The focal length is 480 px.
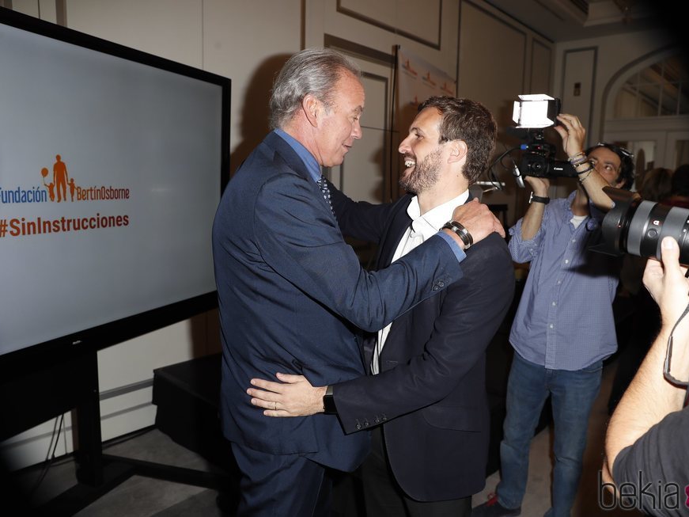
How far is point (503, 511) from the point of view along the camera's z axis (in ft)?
6.77

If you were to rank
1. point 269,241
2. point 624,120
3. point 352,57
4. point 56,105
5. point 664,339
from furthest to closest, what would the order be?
point 624,120, point 352,57, point 56,105, point 269,241, point 664,339

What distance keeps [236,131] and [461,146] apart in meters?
1.79

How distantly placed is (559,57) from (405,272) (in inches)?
265

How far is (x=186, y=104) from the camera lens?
2.11 meters

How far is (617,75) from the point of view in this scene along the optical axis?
6.10 m

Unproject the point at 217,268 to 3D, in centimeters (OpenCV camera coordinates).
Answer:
(-31, 2, 121)

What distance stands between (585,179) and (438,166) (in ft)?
2.63

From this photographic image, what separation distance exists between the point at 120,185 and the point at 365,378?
1263mm

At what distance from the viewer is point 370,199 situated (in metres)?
3.83

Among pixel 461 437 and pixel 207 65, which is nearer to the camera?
pixel 461 437

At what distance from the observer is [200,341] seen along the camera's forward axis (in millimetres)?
2860

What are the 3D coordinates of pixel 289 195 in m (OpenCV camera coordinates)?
(-0.12, -0.14, 1.05)

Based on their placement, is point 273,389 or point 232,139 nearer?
point 273,389

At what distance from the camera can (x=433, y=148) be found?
1.38 meters

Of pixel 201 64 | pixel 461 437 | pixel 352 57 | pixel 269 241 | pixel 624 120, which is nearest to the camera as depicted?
pixel 269 241

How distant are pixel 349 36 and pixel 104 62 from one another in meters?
2.11

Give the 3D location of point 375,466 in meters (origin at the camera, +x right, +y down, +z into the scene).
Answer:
(0.09, 0.61, 1.42)

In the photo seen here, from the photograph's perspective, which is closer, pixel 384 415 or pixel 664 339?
pixel 664 339

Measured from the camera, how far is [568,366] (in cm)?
184

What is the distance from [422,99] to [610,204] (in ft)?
8.41

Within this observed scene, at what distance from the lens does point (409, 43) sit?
13.2 feet

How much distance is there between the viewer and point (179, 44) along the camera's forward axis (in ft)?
8.27
